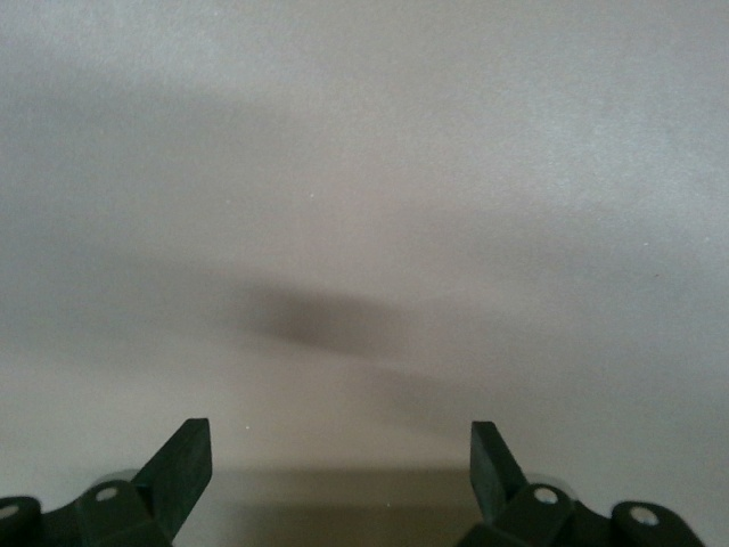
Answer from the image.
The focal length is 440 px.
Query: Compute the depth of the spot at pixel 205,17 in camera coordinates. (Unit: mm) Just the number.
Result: 183
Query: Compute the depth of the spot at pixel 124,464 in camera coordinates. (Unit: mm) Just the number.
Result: 256
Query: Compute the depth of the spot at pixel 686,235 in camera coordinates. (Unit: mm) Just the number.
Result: 208
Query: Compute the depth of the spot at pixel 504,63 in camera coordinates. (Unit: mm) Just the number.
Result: 187
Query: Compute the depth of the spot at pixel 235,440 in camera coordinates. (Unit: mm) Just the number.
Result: 250
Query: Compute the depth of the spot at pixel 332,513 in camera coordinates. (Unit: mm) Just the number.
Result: 266
